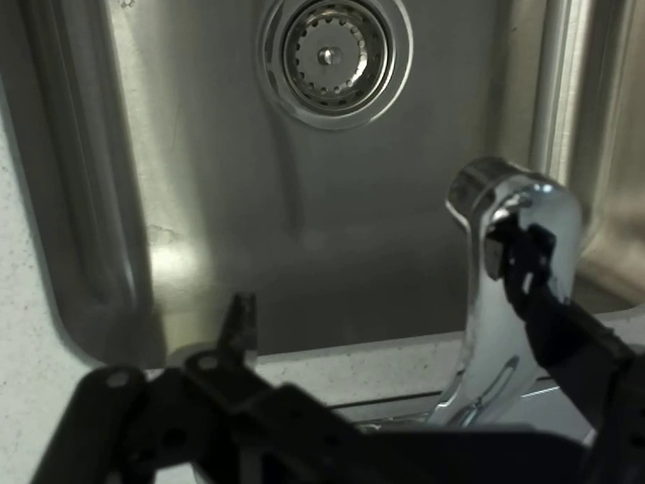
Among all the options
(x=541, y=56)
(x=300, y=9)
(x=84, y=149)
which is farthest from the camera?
(x=541, y=56)

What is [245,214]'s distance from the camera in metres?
0.427

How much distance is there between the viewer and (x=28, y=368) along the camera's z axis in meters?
0.269

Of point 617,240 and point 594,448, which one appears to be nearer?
point 594,448

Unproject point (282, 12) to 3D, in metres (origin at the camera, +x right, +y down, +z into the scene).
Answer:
(-0.030, -0.170, 0.384)

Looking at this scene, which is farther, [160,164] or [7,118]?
[160,164]

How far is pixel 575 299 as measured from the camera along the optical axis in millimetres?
387

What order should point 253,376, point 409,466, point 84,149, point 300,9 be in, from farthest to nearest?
point 300,9, point 84,149, point 253,376, point 409,466

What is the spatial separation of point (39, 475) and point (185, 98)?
34.5cm

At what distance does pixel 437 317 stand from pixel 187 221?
208 mm

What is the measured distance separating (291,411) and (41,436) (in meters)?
0.259

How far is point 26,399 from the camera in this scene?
0.275 meters

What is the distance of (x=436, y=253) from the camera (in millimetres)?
463

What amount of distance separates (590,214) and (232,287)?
299 millimetres

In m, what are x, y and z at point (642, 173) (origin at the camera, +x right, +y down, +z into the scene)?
(0.231, -0.050, 0.391)

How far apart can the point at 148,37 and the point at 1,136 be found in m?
0.171

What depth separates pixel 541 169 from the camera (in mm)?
439

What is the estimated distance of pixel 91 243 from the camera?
1.208 ft

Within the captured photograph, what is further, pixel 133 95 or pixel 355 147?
pixel 355 147

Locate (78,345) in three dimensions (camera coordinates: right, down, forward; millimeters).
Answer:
(-136, 58, 280)

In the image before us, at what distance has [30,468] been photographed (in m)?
0.290

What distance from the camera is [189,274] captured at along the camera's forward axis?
0.425m

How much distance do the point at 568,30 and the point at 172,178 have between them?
1.057 ft
